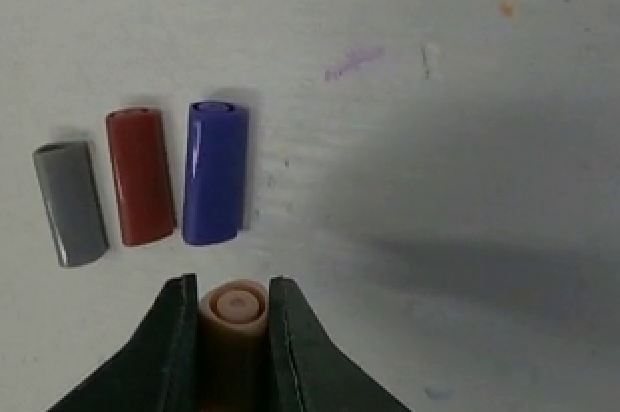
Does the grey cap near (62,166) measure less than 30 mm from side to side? Yes.
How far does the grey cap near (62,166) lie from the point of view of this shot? 191 mm from the camera.
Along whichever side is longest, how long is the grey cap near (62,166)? close to 31 mm
